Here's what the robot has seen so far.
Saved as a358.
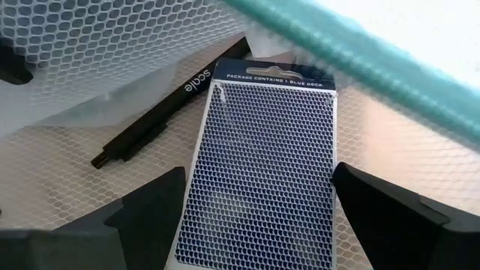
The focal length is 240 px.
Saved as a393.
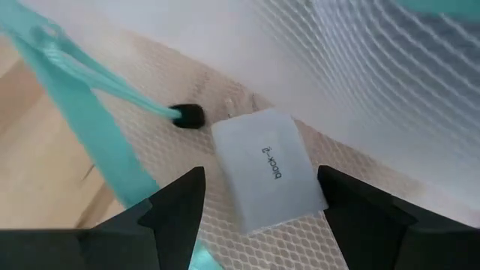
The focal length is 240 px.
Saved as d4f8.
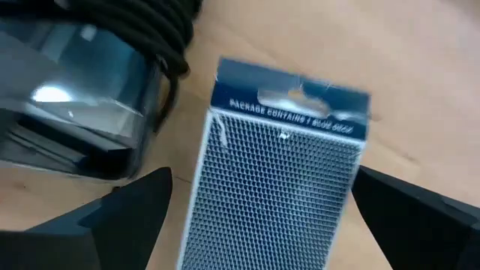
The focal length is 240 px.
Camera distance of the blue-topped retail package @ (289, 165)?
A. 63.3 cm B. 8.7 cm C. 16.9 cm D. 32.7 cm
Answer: B
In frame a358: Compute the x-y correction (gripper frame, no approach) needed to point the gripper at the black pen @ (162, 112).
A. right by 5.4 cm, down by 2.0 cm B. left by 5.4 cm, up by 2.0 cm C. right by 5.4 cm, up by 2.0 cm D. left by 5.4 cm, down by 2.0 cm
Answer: B
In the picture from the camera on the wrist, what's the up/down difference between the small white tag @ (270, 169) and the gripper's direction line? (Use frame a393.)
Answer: Up by 0.8 cm
